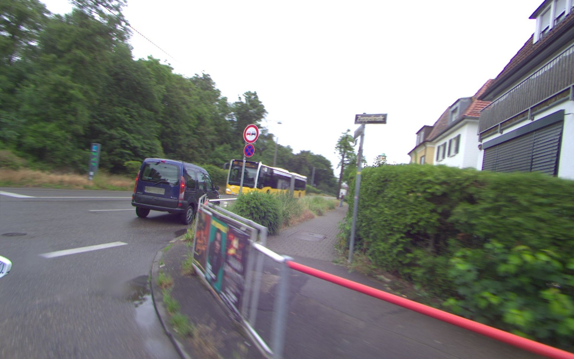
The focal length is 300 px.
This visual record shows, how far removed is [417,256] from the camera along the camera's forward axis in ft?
15.5

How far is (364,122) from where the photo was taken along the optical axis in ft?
18.9

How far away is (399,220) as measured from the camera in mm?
4932

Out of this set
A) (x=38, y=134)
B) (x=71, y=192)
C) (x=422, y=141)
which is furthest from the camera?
(x=422, y=141)

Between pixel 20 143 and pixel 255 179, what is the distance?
14.9 m

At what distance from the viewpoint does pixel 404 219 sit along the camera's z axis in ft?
15.9

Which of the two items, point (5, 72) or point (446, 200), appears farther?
point (5, 72)

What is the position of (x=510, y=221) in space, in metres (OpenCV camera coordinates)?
(2.60, 0.38, 3.45)

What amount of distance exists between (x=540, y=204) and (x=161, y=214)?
389 inches

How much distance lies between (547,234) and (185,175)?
7.98 m

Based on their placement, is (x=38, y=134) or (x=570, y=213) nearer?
(x=570, y=213)

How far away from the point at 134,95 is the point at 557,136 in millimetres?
28468

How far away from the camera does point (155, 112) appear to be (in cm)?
2927

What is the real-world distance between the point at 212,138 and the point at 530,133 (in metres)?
35.9

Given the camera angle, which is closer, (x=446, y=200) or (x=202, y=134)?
(x=446, y=200)

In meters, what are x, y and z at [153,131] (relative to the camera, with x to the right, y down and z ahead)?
(-12.04, -4.84, 26.32)

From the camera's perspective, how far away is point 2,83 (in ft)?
60.9

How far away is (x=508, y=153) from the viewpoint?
9.20 metres

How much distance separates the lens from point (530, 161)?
25.9 ft

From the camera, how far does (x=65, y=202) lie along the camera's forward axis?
32.3 feet

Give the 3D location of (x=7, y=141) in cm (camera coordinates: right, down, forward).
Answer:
(-1670, -265, 1752)

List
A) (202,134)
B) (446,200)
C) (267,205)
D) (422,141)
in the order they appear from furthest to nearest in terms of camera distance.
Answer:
(202,134)
(422,141)
(267,205)
(446,200)

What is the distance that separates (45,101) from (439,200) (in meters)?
24.8
